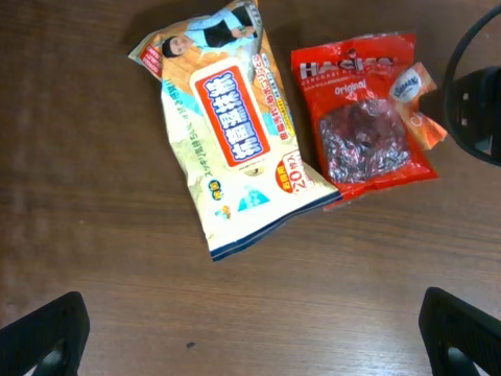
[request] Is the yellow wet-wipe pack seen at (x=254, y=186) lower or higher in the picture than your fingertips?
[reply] higher
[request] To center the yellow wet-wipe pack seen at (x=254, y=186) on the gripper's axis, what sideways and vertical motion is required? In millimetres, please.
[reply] 2 mm left, then 67 mm down
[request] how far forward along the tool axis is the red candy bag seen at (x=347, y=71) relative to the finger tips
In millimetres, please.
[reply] 267 mm
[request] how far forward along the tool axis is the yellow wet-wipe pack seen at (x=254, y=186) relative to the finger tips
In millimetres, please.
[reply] 218 mm
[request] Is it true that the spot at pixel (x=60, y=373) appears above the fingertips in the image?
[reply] no
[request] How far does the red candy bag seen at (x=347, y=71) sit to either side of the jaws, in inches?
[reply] 3.4 in right
